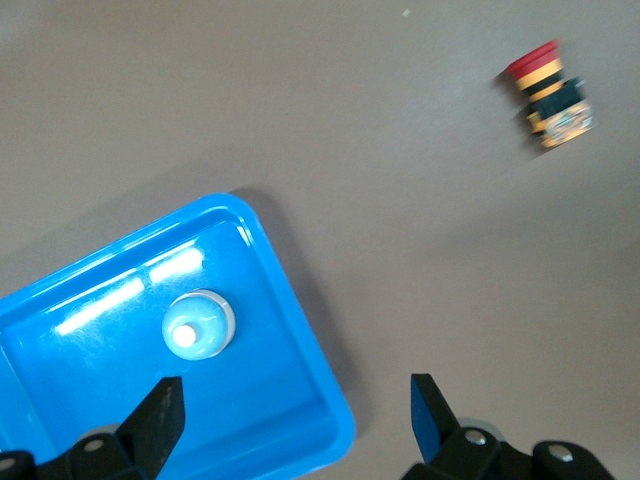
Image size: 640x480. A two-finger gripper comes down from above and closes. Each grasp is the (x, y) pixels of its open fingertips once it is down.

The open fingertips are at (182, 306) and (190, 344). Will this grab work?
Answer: No

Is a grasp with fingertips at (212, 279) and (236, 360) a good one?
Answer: No

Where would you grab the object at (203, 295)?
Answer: [[173, 286], [228, 358]]

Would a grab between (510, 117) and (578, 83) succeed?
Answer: Yes

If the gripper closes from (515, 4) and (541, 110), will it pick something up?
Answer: No

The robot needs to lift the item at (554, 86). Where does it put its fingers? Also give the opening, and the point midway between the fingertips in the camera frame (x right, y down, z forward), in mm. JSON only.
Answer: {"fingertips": [[522, 52], [564, 148]], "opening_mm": 89, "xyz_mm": [188, -119, 324]}

